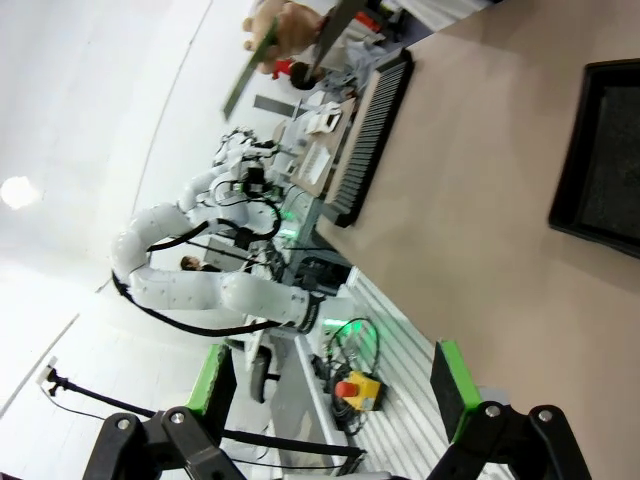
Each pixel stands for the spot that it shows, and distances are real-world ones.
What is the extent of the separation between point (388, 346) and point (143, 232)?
731 mm

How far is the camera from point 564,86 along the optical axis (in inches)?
13.21

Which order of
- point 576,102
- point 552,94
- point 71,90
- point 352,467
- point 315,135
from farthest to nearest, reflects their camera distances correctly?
point 71,90, point 315,135, point 352,467, point 552,94, point 576,102

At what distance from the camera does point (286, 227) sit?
2.393m

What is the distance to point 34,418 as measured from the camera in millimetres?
2032

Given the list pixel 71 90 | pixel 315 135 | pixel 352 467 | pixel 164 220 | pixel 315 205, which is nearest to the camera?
pixel 352 467

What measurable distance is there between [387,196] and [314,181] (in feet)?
4.558

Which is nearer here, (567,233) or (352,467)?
(567,233)

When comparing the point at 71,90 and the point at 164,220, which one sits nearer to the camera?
the point at 164,220

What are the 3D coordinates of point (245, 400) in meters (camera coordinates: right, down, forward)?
(-0.767, 1.539, 3.354)

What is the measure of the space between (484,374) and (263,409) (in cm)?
334.1

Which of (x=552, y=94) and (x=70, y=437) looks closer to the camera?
(x=552, y=94)

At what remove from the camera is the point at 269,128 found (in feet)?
16.417

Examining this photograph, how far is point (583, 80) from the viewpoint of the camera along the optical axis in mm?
275

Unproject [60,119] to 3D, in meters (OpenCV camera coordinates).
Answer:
(-3.836, -1.887, 4.054)

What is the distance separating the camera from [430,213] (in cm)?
57.0

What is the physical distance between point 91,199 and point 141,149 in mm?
1097

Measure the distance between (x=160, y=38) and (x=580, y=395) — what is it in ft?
18.400

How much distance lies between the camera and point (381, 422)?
75.7 cm

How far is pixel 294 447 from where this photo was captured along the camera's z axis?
64.9cm

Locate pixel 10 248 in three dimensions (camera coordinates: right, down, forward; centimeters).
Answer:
(-447.3, 0.9, 377.5)

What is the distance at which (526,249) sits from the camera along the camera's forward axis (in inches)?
13.95

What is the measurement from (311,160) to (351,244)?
1.556m
